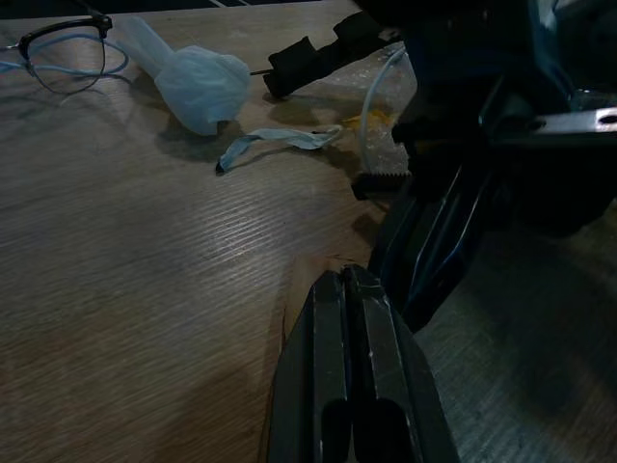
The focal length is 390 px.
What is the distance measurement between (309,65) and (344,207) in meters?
0.128

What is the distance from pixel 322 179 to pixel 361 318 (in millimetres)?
160

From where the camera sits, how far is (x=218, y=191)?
21.3 centimetres

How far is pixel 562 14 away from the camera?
0.605 feet

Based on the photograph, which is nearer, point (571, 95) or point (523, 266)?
point (571, 95)

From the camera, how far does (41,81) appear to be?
0.877 feet

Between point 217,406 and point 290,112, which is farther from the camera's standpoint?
point 290,112

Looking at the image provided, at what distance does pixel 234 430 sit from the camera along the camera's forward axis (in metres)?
0.128

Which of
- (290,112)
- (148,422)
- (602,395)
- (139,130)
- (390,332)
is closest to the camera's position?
(390,332)

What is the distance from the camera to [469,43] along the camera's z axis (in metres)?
0.148

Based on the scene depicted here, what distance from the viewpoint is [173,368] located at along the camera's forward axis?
140 mm

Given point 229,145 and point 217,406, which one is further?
point 229,145

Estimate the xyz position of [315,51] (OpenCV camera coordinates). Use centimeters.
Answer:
(0.5, -12.9, 28.7)

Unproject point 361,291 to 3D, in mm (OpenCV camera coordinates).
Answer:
(11, 13, 86)

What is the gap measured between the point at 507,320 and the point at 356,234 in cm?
8.0

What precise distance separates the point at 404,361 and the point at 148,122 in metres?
0.234

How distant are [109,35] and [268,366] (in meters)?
0.262

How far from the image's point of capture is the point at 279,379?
0.248ft

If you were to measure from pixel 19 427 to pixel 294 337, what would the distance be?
0.099 m

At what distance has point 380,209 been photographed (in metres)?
0.221

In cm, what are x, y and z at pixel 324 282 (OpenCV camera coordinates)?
(0.4, 1.3, 9.7)

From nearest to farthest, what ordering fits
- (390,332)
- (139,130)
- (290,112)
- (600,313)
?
(390,332) < (600,313) < (139,130) < (290,112)

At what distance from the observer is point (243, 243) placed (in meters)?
0.188
